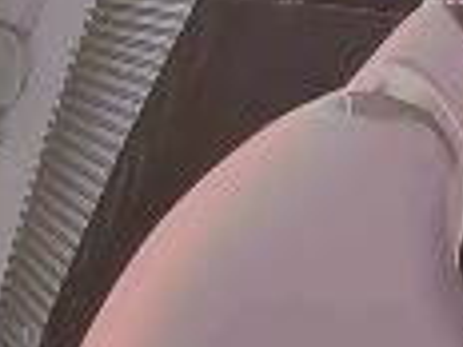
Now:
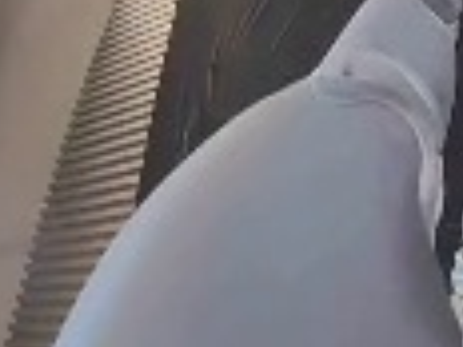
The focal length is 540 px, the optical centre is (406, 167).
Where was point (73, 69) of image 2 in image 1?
out of view
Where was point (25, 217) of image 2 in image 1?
out of view
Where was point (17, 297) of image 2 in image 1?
out of view
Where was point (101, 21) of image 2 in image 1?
out of view
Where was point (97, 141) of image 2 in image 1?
out of view
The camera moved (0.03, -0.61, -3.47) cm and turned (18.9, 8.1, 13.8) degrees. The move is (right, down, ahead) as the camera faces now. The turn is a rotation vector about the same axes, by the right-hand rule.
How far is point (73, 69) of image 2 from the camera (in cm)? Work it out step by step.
Same point in image 1: out of view, so can't triangulate
Estimated depth ≈ 165.3 cm
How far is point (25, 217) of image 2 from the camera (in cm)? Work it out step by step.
Same point in image 1: out of view, so can't triangulate
Estimated depth ≈ 149.0 cm
